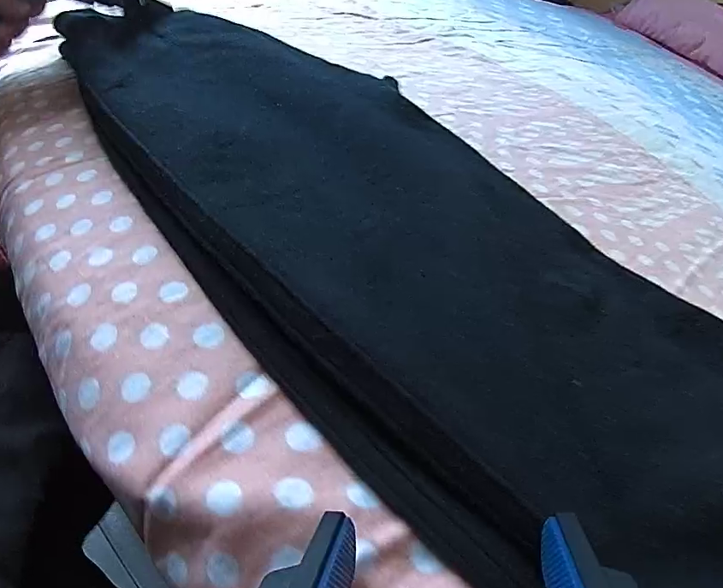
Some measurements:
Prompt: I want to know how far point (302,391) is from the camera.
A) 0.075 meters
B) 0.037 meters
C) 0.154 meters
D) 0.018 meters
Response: C)

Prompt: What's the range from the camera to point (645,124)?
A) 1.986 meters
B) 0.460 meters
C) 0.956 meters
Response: B)

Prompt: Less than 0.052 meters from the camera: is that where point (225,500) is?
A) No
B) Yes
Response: A)

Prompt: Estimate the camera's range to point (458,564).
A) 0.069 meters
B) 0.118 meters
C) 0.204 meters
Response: B)

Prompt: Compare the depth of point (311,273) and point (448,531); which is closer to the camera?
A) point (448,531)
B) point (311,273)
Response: A)

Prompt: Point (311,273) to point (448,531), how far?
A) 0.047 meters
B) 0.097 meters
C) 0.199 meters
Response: B)

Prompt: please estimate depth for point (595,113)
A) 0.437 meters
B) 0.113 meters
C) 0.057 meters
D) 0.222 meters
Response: A)

